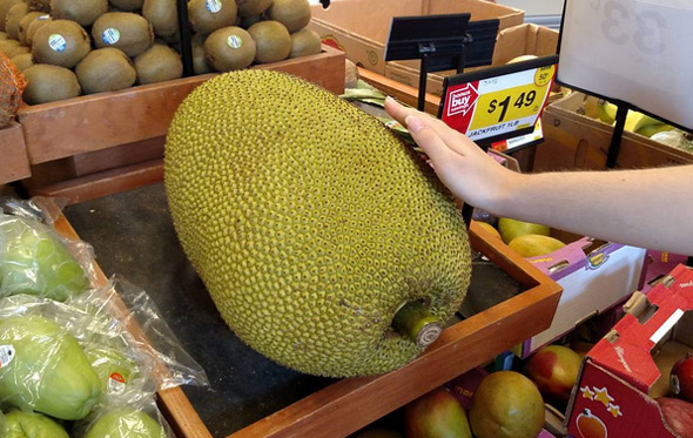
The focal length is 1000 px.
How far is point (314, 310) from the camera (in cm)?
94.4
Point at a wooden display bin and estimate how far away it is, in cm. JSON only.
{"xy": [397, 383], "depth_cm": 104.2}
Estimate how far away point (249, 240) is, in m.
0.966
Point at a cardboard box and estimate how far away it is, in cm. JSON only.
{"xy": [500, 55], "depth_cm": 196.6}
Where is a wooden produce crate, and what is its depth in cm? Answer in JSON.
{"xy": [127, 129], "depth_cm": 125.7}
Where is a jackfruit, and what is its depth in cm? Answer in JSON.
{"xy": [310, 222], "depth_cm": 96.0}
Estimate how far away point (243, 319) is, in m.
0.978
